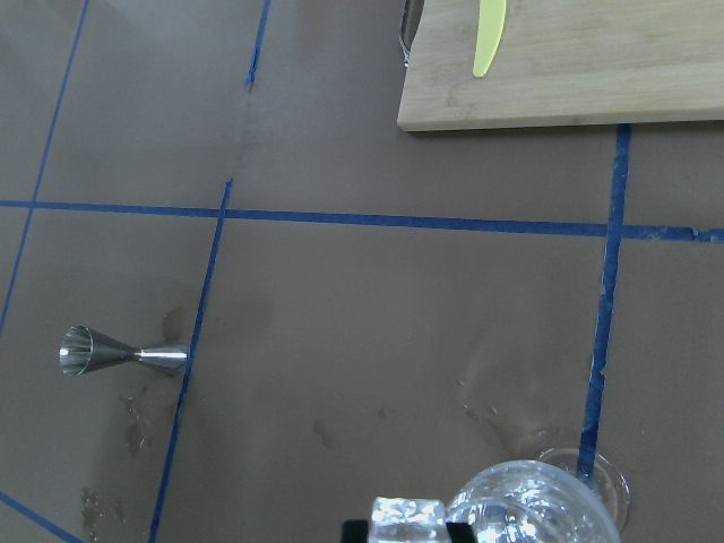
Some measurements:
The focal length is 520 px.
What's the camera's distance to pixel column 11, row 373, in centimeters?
73.6 centimeters
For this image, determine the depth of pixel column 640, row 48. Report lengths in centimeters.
38.4 centimeters
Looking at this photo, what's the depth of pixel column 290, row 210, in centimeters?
54.0 centimeters
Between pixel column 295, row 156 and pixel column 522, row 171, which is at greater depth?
pixel column 295, row 156
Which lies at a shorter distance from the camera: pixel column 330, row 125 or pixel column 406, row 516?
pixel column 406, row 516
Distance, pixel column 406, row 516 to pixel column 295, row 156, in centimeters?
45.1 centimeters
